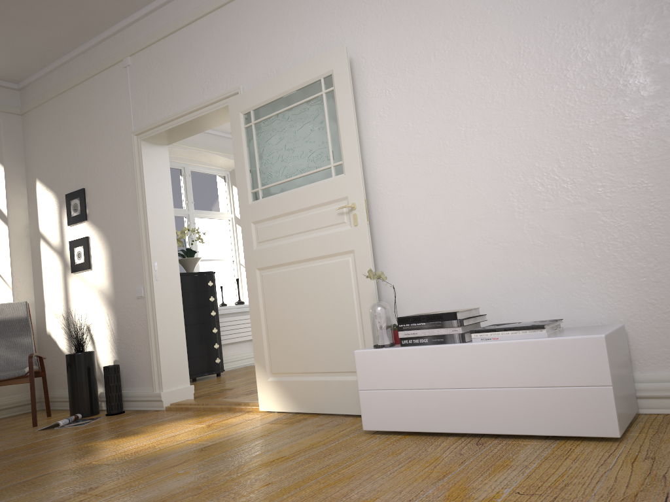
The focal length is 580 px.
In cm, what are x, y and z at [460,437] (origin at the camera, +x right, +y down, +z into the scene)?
(46, 84, 263)

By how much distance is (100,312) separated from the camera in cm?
503

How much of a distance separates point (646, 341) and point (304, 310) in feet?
6.31

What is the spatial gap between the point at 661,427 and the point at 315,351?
6.32 ft

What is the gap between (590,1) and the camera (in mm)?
2807

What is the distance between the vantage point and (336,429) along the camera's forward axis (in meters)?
3.10

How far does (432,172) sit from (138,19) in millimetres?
3024

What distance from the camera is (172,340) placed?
4708mm

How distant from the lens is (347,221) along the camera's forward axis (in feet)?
11.2

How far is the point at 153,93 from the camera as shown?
4.65 m

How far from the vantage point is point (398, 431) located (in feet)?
9.13

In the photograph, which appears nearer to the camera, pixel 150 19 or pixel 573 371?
pixel 573 371

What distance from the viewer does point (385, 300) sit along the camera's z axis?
11.3 ft

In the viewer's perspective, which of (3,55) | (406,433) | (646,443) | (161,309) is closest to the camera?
(646,443)

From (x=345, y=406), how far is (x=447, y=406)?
93 centimetres

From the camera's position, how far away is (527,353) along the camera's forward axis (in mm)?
2442

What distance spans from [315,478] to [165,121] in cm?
325

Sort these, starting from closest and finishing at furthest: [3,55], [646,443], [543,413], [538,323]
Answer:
1. [646,443]
2. [543,413]
3. [538,323]
4. [3,55]

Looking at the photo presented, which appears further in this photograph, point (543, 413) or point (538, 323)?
point (538, 323)

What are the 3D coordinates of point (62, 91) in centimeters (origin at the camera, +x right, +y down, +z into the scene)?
(-273, -148, 535)

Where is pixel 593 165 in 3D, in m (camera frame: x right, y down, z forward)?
(1.14, -0.41, 2.79)

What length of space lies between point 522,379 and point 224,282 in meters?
6.38
